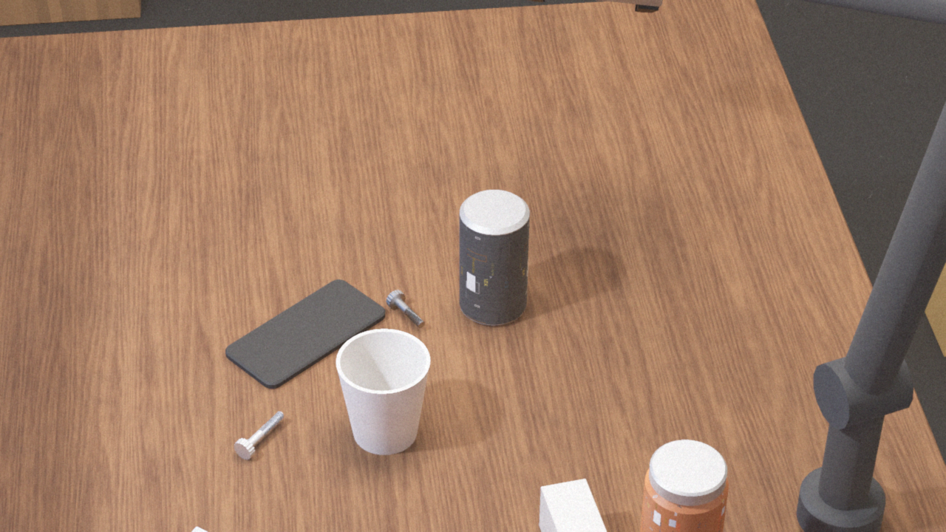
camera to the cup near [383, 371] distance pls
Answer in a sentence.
It's about 1.83 m away.
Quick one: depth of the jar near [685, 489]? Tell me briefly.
Roughly 1.60 m from the viewpoint.
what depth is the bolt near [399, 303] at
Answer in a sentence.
The camera is 1.95 m from the bolt near [399, 303].
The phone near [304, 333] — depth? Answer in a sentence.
The depth is 1.93 m.
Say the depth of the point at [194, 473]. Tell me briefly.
About 1.80 m.
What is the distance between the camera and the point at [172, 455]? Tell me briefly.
About 1.81 m from the camera.
